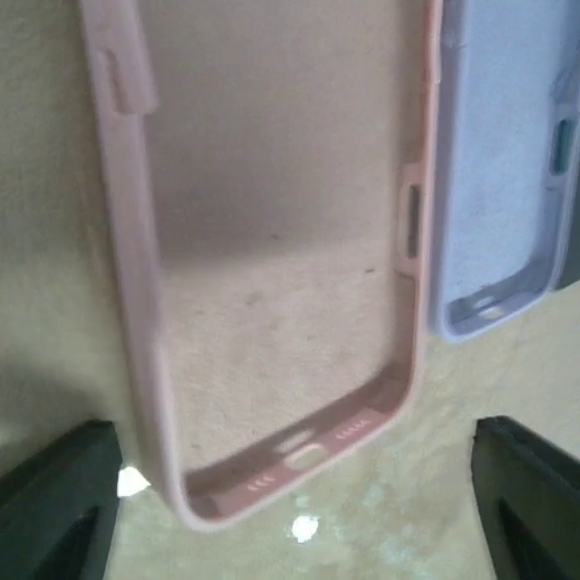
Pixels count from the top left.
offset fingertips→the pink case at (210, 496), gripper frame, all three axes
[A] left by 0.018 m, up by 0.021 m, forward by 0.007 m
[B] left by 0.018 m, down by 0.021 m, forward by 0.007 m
[B] left by 0.018 m, down by 0.021 m, forward by 0.007 m
